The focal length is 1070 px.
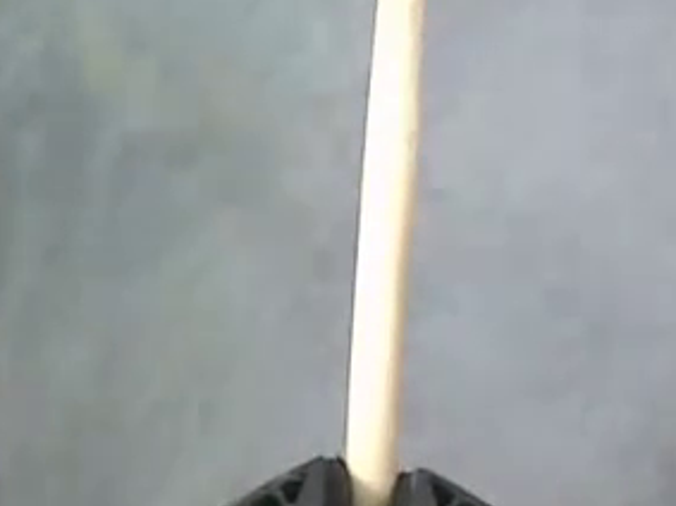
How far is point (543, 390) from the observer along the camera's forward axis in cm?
23.1

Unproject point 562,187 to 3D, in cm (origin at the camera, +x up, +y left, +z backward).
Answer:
(1.5, -5.1, -24.1)

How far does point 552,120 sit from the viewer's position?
0.801 feet

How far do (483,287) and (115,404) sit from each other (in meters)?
0.085

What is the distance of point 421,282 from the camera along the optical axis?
0.240 meters

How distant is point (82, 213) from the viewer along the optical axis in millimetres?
253

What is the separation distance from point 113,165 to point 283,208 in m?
0.040

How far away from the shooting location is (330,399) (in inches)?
9.28

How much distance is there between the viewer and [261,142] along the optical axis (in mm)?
252

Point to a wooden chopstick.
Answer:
[378,204]

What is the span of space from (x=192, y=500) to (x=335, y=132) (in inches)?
3.47

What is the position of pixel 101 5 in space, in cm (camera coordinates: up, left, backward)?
(5.7, 5.5, -26.4)

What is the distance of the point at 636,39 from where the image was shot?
9.68 inches

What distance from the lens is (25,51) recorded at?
263 millimetres

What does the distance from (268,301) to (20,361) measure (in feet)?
0.184
